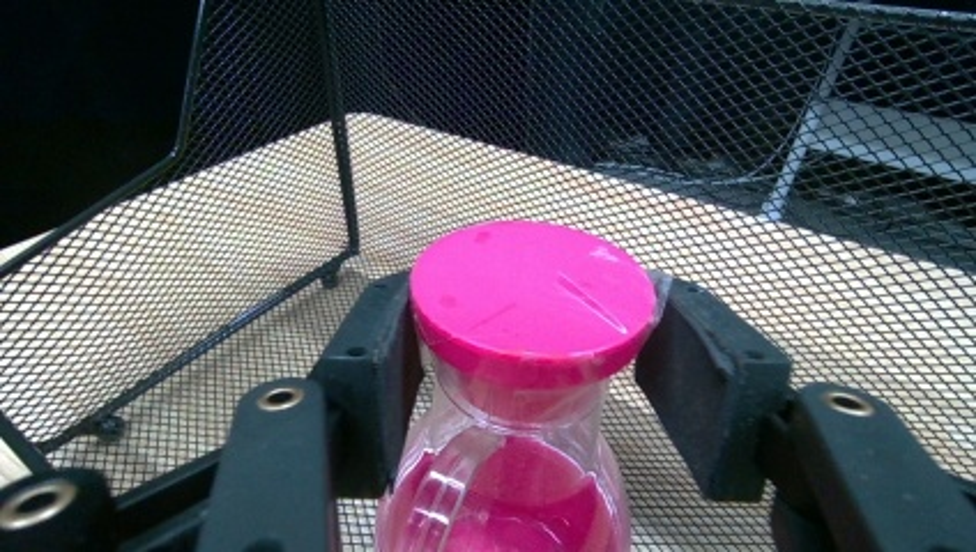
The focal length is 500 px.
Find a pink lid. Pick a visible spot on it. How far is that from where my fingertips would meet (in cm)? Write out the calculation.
Where the fingertips would meet: pixel (526, 305), depth ≈ 11.2 cm
Pink lid: pixel (532, 295), depth ≈ 7.2 cm
Forward = object depth - fingertip depth = 7.2 - 11.2 = -4.0 cm
Right of the fingertips ≈ -0.2 cm
Down from the fingertips ≈ -0.4 cm
Straight-line distance = √(forward² + right² + down²) = √((-4.0)² + (-0.2)² + (-0.4)²) = 4.0 cm
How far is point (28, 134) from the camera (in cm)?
81.5
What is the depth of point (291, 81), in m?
0.219
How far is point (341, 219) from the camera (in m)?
0.284
